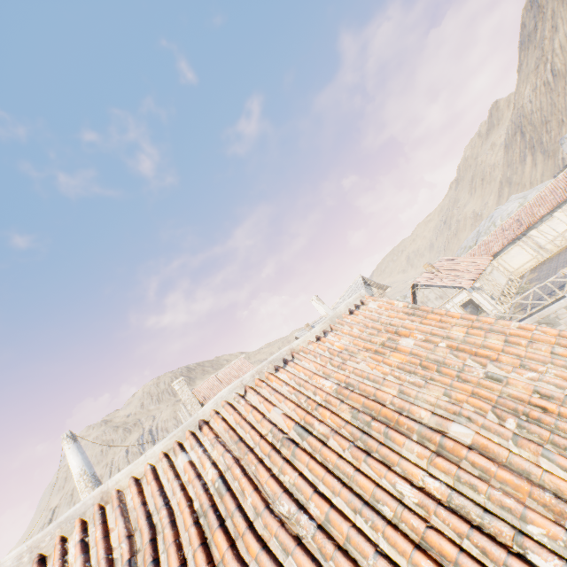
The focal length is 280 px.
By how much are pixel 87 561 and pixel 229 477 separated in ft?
4.61

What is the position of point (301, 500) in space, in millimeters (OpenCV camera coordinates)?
(168, 2001, 2619)

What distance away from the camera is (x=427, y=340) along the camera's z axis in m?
4.08

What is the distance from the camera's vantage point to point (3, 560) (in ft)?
9.09

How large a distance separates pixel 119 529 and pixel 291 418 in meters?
2.00

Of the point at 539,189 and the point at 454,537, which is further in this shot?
the point at 539,189

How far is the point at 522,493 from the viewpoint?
7.17 feet

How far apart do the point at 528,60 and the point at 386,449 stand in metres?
103

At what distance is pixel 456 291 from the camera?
868 inches

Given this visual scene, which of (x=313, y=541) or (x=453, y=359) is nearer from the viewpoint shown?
(x=313, y=541)

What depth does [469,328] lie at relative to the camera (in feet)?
13.4

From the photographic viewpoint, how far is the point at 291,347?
4738 mm

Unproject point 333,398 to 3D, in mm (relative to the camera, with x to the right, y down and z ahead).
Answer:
(623, 1427, 3527)

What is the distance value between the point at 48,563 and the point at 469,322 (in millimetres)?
5598

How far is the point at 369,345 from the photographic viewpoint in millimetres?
4258

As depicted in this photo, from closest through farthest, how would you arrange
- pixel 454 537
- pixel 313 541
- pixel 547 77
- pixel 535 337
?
pixel 454 537 → pixel 313 541 → pixel 535 337 → pixel 547 77

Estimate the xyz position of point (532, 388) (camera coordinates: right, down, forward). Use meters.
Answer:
(2.57, 1.08, 2.92)

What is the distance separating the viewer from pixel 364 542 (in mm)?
2166

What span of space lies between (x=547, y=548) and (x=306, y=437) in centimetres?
195

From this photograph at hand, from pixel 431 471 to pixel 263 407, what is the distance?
6.59 ft

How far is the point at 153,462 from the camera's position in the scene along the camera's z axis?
345 centimetres

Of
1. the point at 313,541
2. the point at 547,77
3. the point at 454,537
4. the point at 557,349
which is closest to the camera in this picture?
the point at 454,537

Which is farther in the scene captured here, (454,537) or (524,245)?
(524,245)
